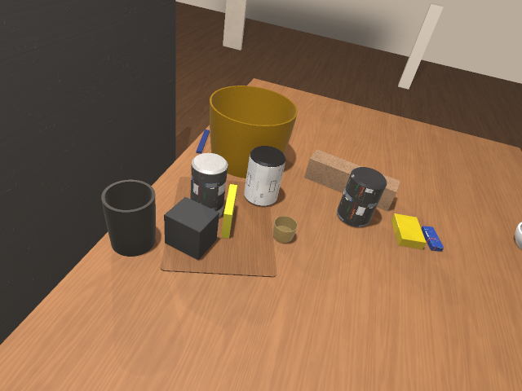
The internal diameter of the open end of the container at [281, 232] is 4.3 centimetres.
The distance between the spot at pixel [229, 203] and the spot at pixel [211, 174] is 6.7 centimetres.
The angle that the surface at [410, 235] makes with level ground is 0 degrees.
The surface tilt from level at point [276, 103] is 87 degrees.
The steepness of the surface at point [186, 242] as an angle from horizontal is 90 degrees.
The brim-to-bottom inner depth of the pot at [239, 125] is 14.0 centimetres.
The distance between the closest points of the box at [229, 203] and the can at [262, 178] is 3.7 centimetres.
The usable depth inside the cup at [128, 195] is 10.4 centimetres.
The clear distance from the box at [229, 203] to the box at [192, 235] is 1.1 centimetres.
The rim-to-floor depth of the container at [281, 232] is 2.4 centimetres.
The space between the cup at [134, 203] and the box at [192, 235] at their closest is 1.5 centimetres.
